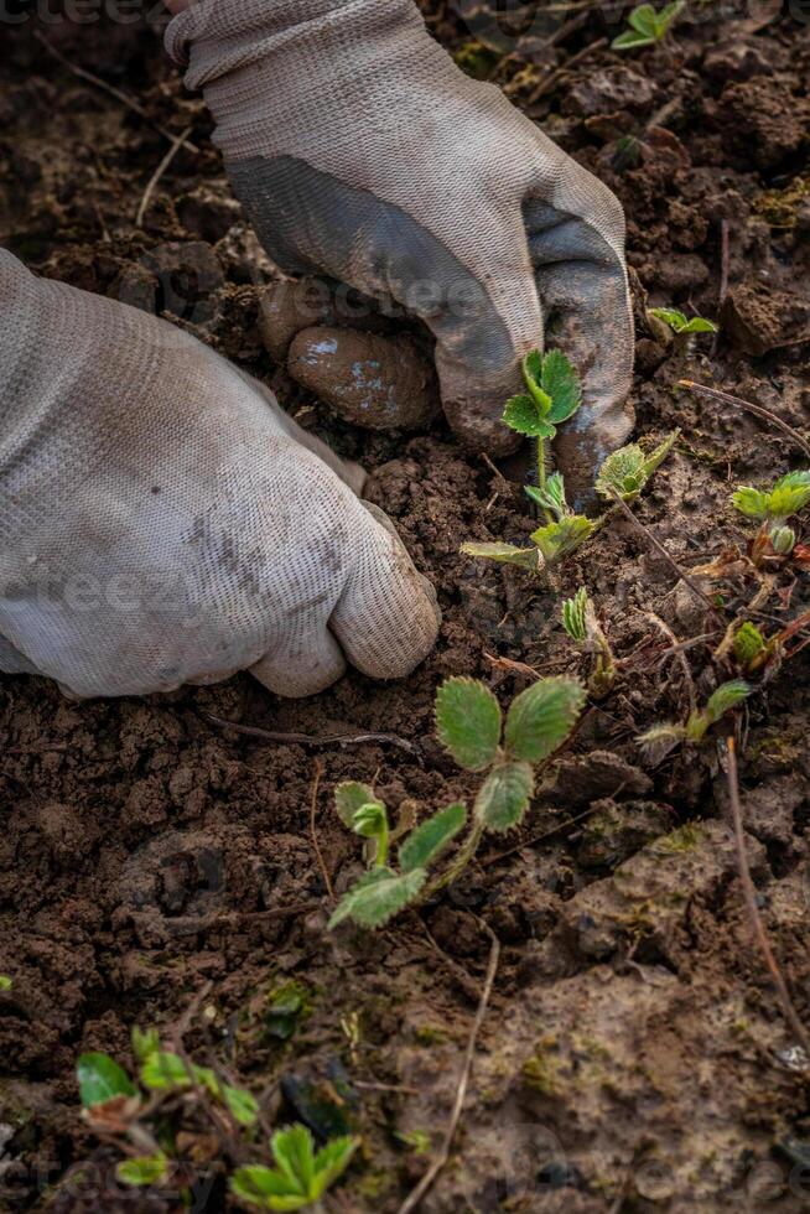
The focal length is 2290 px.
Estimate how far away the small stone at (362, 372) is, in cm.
61.1
